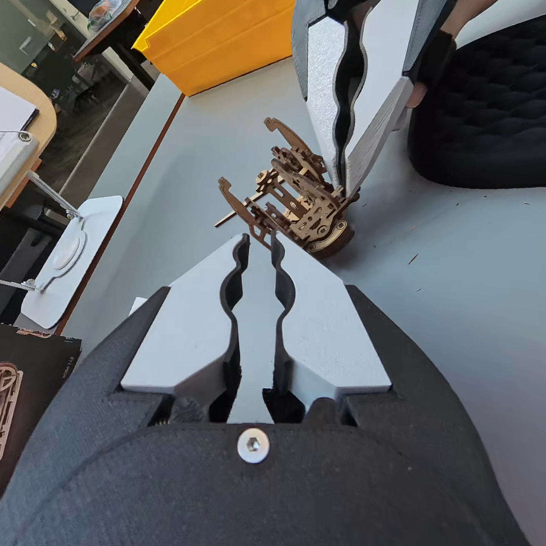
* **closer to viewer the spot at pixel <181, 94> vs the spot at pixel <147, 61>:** the spot at pixel <181, 94>
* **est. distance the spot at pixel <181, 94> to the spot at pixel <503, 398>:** 602 millimetres
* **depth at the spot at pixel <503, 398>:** 133 millimetres
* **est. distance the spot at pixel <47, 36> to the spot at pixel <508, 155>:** 5091 millimetres
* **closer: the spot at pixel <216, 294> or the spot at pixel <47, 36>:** the spot at pixel <216, 294>
